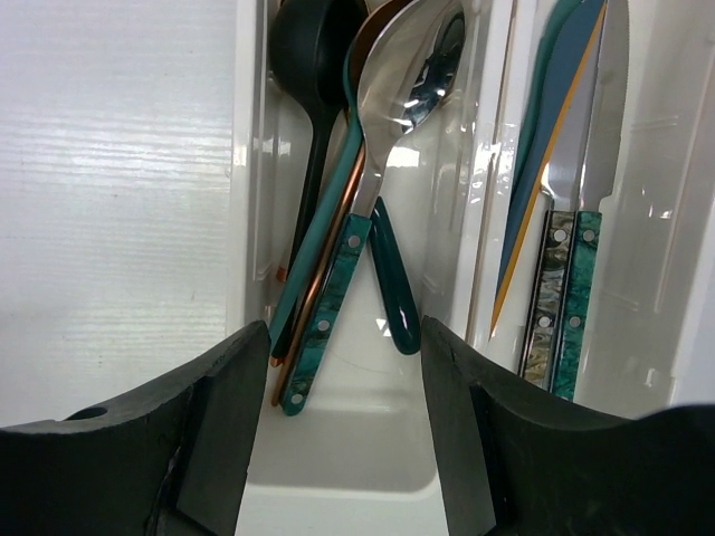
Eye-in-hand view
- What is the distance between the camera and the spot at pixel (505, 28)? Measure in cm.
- around 16.1 cm
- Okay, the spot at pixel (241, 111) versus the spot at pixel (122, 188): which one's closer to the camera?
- the spot at pixel (241, 111)
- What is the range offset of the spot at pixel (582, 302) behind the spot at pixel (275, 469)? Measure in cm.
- around 3.6 cm
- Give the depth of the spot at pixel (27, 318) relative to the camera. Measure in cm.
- around 23.0 cm
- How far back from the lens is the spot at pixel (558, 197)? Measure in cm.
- around 22.9 cm
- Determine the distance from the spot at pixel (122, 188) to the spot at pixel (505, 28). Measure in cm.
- around 18.9 cm
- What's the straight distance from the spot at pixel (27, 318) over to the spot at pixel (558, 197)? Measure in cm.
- around 28.6 cm
